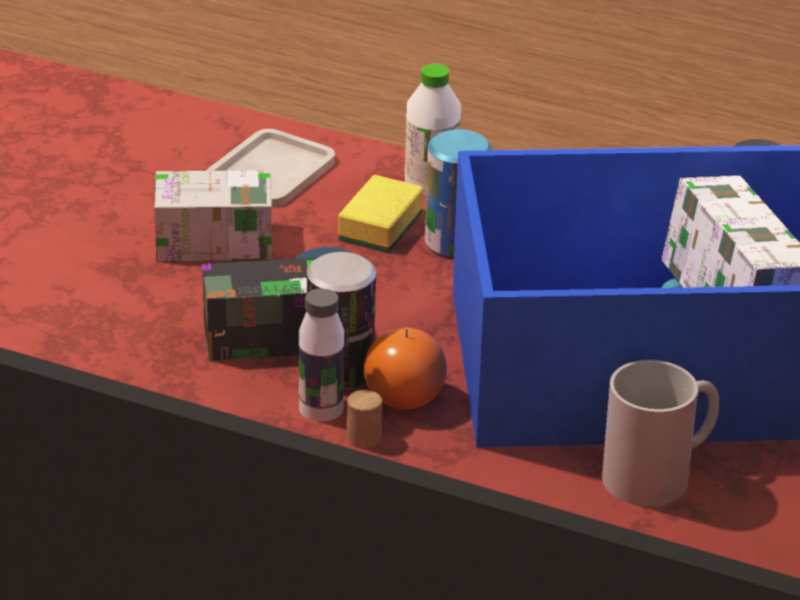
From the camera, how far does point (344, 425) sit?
2379 millimetres

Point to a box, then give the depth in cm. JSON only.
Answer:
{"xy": [213, 215], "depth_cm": 257.9}

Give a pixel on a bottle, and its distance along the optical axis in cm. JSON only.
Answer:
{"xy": [428, 120], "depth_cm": 267.7}

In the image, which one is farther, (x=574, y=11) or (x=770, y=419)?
(x=574, y=11)

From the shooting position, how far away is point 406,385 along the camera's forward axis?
7.740ft

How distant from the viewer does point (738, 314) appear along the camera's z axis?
7.511ft

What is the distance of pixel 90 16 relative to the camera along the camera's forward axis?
4477 millimetres

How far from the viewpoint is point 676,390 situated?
229.5cm

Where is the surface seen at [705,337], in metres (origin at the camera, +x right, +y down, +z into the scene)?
(0.281, 0.034, 2.301)

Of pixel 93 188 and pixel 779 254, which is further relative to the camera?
pixel 93 188

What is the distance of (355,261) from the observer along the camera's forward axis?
2392mm

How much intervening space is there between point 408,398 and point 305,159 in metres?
0.495

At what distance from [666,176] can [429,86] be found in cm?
31.0

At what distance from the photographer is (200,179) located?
2.617m

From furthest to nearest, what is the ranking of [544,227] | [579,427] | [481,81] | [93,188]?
[481,81] → [93,188] → [544,227] → [579,427]

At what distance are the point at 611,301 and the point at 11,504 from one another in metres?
0.566

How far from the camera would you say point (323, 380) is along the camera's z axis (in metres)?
2.356

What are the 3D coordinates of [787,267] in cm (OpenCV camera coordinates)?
(36.2, -3.0, 233.8)

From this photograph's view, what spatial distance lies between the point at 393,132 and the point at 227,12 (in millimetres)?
514
